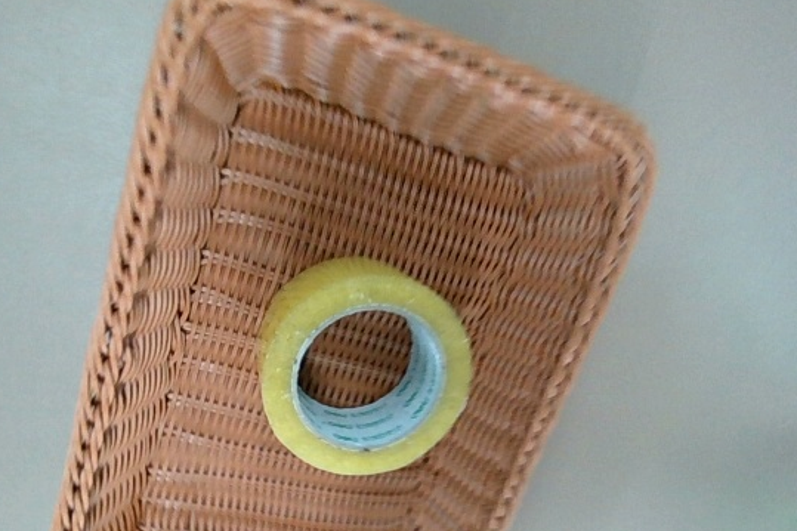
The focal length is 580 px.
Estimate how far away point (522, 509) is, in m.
0.412
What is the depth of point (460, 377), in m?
0.305
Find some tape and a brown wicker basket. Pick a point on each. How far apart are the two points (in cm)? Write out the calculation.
Tape: at (374, 438), depth ≈ 31.8 cm
Brown wicker basket: at (315, 127), depth ≈ 30.3 cm
Gap across the image ≈ 17.0 cm
Depth gap = 31.8 − 30.3 = 1.5 cm
Straight-line distance = √(gap across the image² + depth gap²) = √(17.0² + 1.5²) = 17.1 cm
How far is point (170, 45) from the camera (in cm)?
22.6
